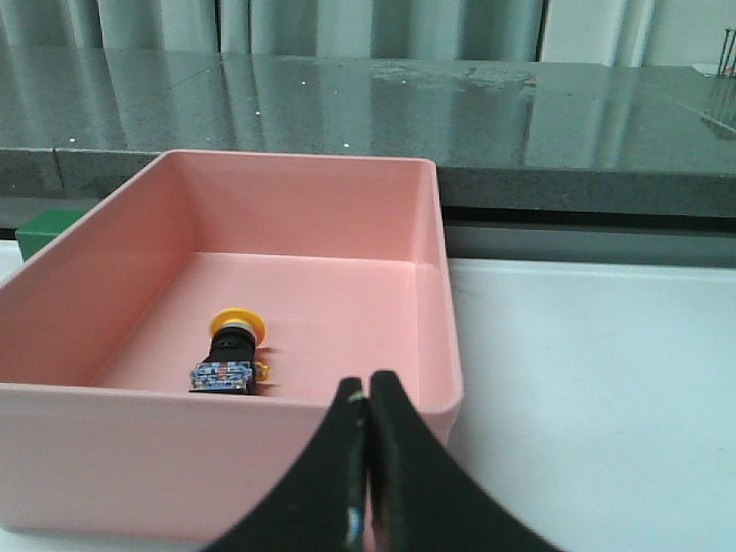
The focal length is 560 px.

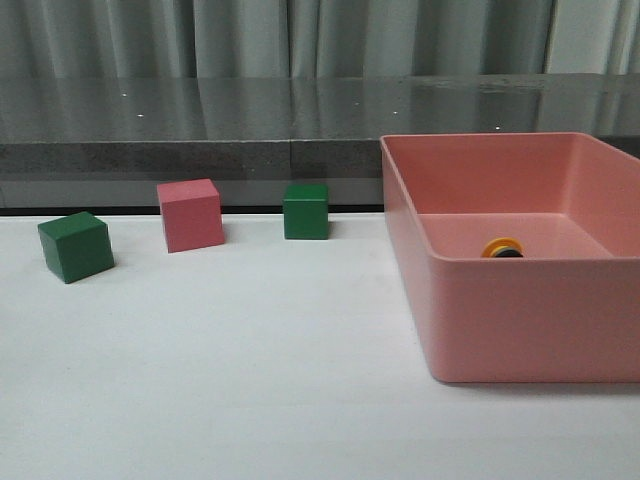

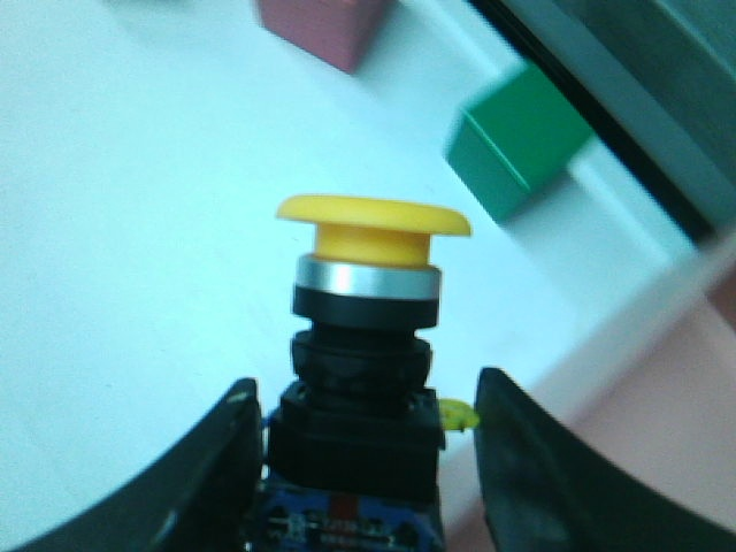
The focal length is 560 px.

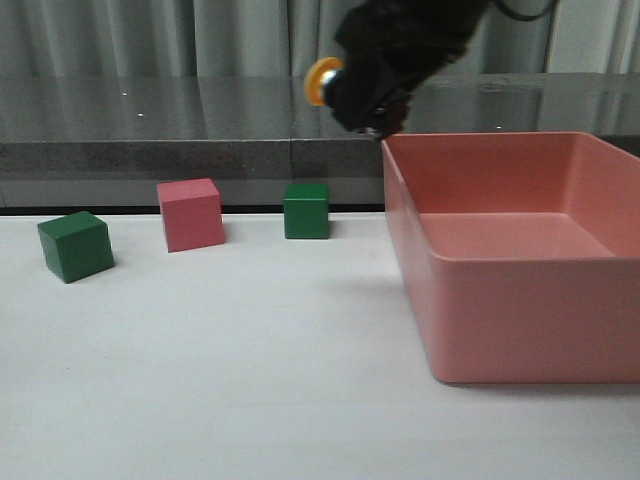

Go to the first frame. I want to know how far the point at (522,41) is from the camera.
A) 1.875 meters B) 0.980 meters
B
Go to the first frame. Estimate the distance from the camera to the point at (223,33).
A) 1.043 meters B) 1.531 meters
A
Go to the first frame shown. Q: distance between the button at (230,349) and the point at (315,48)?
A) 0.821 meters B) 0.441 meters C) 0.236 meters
A
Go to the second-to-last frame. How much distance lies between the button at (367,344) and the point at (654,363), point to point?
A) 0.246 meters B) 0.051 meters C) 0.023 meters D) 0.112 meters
A
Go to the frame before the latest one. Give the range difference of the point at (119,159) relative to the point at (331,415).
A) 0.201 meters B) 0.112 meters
A
